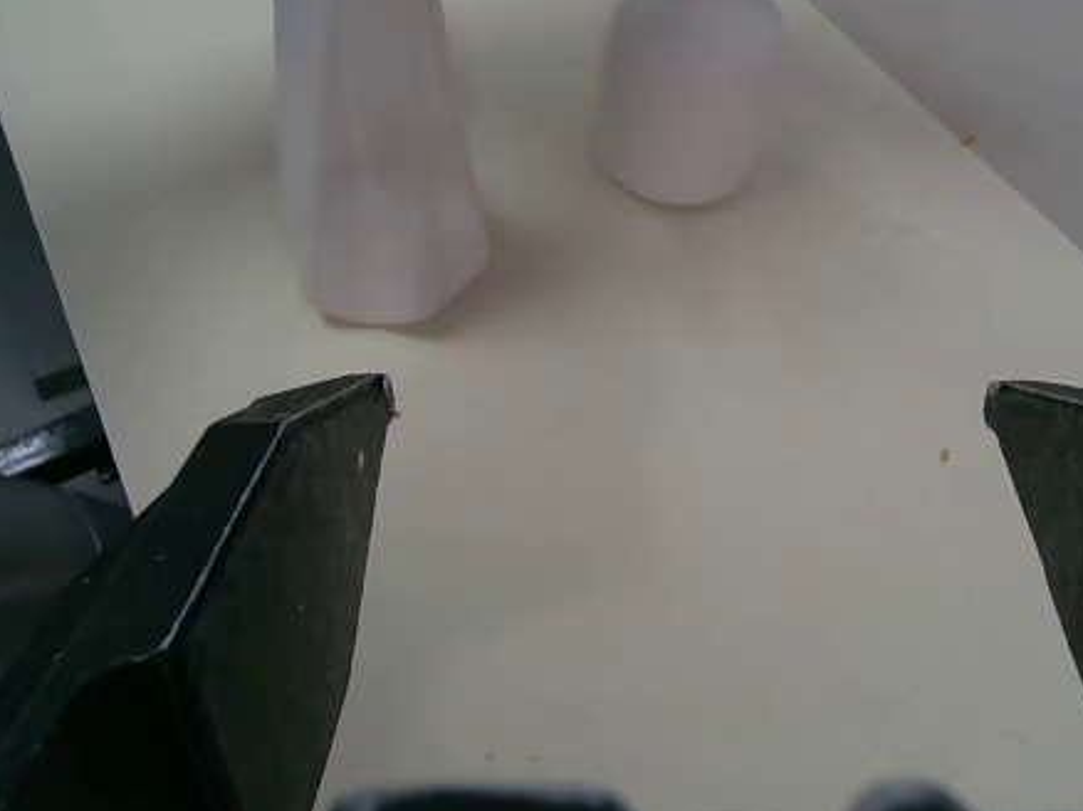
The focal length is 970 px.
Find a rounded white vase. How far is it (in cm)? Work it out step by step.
Pixel: (384, 216)
Edge pixels: (279, 126), (465, 99)
Size in the image = √((465 − 279)² + (126 − 99)²) = 188 px
Physical size ≈ 5.8 cm
Distance = focal length × physical size ÷ size in the image = 970 × 5.8 ÷ 188 = 29.9 cm
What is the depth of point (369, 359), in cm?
34.4
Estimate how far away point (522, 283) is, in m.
0.37
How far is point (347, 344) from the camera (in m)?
0.34
